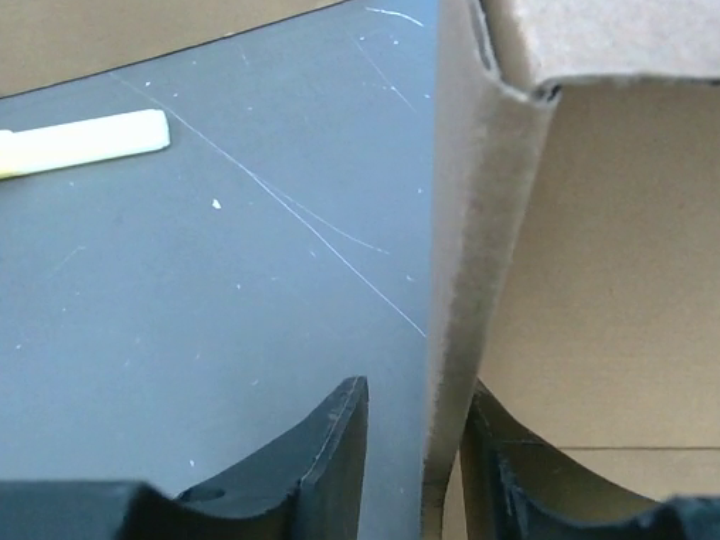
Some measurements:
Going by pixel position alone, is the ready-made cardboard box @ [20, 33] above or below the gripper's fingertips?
above
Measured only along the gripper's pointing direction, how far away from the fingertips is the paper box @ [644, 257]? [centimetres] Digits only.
2.8
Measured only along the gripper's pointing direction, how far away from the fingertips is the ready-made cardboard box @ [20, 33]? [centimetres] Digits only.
22.1
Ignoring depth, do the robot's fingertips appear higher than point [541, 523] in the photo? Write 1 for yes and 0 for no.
1
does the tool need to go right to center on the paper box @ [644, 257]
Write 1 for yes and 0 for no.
1
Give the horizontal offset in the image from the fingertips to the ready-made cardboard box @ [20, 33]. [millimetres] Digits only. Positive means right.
-209
